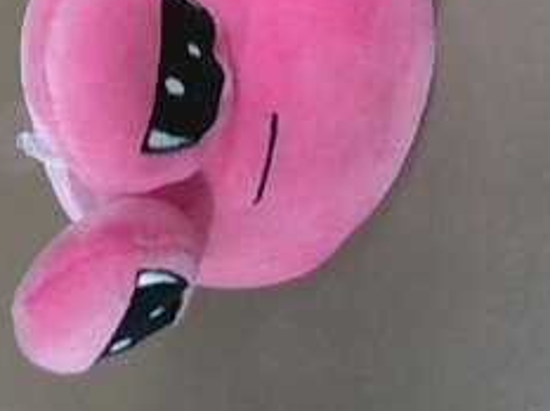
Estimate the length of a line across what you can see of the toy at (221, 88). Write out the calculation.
True size ~ 14.1 cm
Opposite edges: (21, 83), (427, 94)
Size in the image = sqrt((427 - 21)**2 + (94 - 83)**2) = 406 px
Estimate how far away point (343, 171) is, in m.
0.310
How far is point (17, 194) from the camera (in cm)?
47.6
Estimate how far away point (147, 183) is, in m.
0.241
